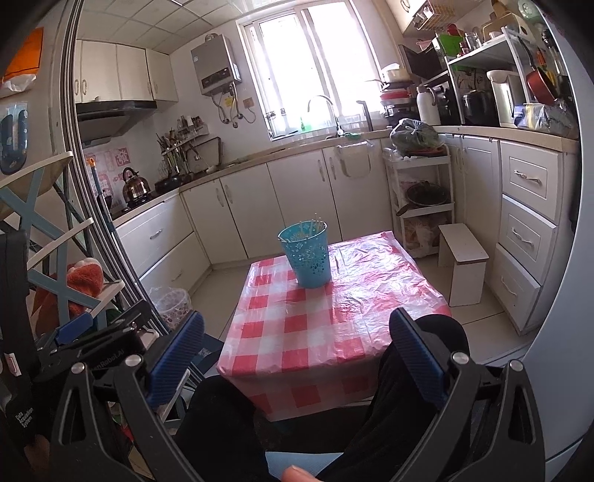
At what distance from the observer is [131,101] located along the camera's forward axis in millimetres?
1052

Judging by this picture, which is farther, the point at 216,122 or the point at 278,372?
the point at 216,122

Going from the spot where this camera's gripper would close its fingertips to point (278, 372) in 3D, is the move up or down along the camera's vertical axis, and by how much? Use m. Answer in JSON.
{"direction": "down", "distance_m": 0.206}

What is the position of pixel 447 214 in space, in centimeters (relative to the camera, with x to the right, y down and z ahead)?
(90.9, -20.1, 114.6)

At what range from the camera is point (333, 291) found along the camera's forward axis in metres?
0.592

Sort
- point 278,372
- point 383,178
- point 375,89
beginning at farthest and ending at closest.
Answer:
1. point 375,89
2. point 383,178
3. point 278,372

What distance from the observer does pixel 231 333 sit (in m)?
0.523

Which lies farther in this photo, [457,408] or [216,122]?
[216,122]

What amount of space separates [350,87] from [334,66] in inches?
9.67

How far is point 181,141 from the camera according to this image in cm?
176.3

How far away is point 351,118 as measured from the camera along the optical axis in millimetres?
1662

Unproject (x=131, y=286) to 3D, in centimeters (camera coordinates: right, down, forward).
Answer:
(-54.7, 12.5, 60.3)

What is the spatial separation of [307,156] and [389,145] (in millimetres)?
517

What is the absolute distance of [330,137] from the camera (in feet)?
5.142

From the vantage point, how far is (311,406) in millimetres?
413

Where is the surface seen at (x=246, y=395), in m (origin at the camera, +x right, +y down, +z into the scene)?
(-0.107, 0.316, 0.409)

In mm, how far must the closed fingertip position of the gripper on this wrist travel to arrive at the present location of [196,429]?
384

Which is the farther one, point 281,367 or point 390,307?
point 390,307

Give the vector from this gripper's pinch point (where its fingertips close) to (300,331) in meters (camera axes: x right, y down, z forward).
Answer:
(0.008, 0.151, 0.360)

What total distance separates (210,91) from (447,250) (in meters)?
2.107

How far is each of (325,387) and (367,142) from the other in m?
1.179

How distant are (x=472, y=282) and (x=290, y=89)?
1.921 meters

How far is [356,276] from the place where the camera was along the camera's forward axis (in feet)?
2.033

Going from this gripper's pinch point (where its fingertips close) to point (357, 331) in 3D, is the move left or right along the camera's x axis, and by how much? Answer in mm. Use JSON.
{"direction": "right", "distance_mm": 126}

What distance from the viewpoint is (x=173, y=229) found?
1.468 meters

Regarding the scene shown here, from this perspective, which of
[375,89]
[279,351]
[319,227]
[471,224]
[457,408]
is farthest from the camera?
[375,89]

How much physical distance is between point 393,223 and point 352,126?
2.970ft
